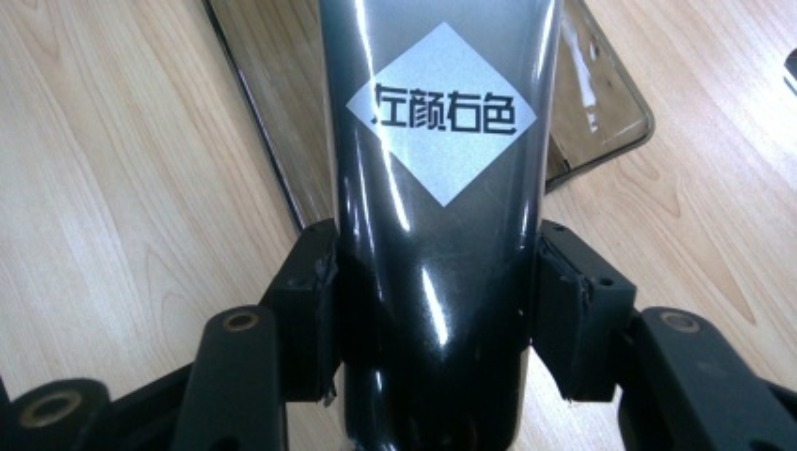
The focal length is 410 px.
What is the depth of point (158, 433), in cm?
5.8
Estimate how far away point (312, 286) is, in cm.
7.1
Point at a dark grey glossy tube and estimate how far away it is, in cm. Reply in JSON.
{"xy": [433, 188], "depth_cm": 7.4}
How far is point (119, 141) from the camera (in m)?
0.25
